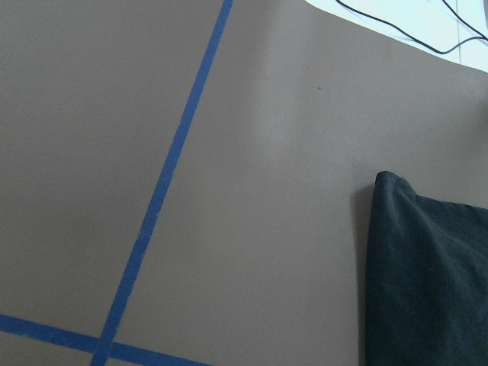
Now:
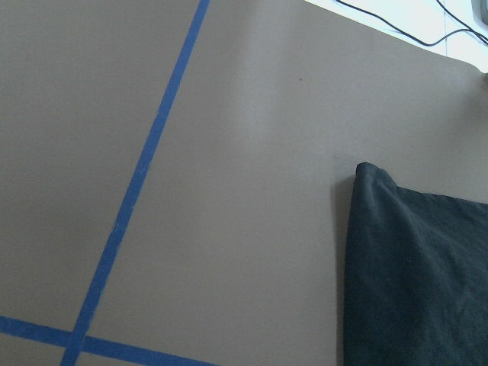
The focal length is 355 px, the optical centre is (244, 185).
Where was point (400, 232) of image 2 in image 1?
[421, 240]
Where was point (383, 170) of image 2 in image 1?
[403, 179]
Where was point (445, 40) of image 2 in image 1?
[459, 47]
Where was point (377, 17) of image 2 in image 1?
[390, 25]
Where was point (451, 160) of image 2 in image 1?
[469, 168]
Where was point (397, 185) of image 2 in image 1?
[416, 194]
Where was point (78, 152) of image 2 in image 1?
[104, 160]
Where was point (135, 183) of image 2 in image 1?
[159, 191]
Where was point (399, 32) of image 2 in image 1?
[413, 40]
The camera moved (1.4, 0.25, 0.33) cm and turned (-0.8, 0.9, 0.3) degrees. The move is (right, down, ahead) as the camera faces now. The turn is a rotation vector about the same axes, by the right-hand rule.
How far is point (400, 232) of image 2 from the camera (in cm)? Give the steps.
In image 1: (421, 240)
Lens distortion: small
Corrected for the turn = (421, 240) rotated by (0.8, -0.9, -0.3) degrees = (414, 234)
Shift in x = 414 − 400 = 14 px
Pixels from centre = 414 − 244 = 170 px
Depth = (focal length × move right − pixels from centre × move ahead) / shift = (355 × 1.4 − 170 × 0.33) / 14 = (497 − 56.1) / 14 = 440.9 / 14 = 31.5 cm
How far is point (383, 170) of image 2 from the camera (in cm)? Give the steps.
In image 1: (403, 179)
Lens distortion: small
Corrected for the turn = (403, 179) rotated by (0.8, -0.9, -0.3) degrees = (396, 173)
Shift in x = 396 − 383 = 13 px
Pixels from centre = 396 − 244 = 152 px
Depth = (focal length × move right − pixels from centre × move ahead) / shift = (355 × 1.4 − 152 × 0.33) / 13 = (497 − 50.16) / 13 = 446.84 / 13 = 34.4 cm
